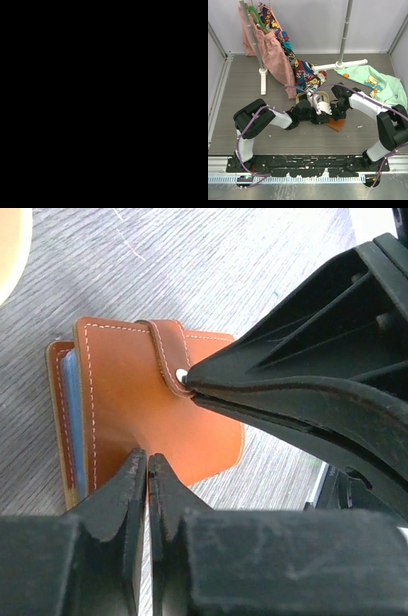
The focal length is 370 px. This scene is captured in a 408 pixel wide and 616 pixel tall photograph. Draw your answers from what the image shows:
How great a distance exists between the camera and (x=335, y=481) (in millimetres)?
356

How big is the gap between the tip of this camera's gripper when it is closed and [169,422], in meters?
0.022

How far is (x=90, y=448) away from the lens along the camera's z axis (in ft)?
0.424

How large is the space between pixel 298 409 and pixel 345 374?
0.016 metres

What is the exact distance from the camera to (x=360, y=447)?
0.342 feet

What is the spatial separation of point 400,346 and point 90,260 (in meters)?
0.122

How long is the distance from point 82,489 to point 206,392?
62mm

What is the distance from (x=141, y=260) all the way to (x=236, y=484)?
0.145m

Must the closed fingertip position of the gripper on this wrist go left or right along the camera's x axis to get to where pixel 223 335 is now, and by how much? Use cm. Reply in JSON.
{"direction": "right", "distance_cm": 3.4}

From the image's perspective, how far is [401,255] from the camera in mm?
112

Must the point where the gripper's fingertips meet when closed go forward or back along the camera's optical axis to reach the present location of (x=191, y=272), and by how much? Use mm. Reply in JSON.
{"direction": "forward", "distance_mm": 65}

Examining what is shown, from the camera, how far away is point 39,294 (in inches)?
5.27

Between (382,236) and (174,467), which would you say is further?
(174,467)

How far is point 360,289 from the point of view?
11.8 cm

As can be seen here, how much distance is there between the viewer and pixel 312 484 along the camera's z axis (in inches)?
13.36

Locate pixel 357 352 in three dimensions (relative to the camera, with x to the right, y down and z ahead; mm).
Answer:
(45, -18, 117)

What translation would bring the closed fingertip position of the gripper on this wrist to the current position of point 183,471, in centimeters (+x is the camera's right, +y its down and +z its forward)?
(1.4, 0.9, 2.6)

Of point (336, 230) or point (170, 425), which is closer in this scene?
point (170, 425)

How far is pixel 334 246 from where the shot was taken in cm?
41.9

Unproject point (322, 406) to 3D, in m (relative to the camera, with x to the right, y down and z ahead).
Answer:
(0.030, -0.001, 0.101)

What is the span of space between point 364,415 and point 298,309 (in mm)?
71

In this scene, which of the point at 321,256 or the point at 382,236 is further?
the point at 321,256

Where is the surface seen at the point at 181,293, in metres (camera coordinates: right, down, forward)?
(-0.013, -0.066, 0.204)

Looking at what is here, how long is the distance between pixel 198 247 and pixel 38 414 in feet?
0.472

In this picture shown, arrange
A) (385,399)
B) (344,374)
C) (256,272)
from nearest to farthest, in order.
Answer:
1. (385,399)
2. (344,374)
3. (256,272)

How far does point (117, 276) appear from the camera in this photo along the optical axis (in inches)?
6.56

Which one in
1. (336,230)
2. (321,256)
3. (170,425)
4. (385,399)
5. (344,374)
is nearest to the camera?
(385,399)
